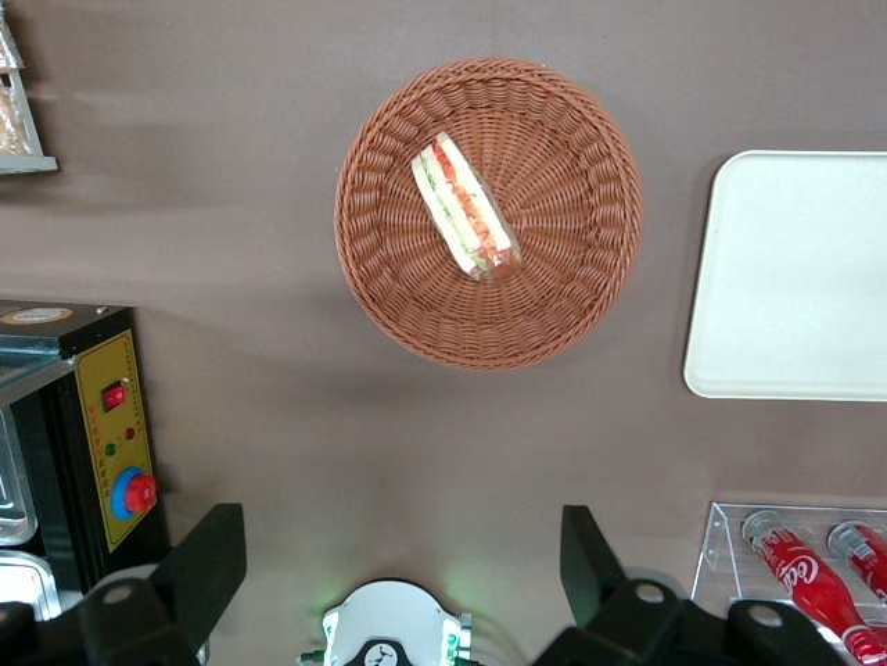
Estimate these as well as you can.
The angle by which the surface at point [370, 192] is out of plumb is 29°.
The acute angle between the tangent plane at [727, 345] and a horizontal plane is 0°.
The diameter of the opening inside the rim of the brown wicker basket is 11 inches.
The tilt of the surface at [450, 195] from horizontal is 45°.
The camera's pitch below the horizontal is 72°.
